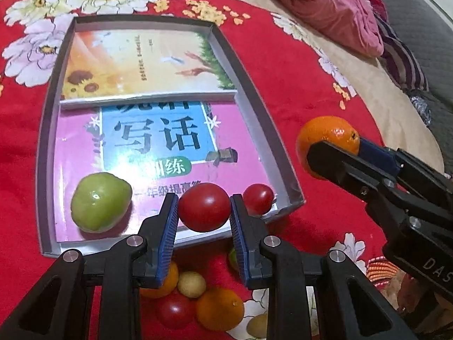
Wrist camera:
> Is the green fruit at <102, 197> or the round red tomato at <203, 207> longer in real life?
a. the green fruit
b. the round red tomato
a
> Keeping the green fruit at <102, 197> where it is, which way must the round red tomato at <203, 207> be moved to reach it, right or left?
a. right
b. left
b
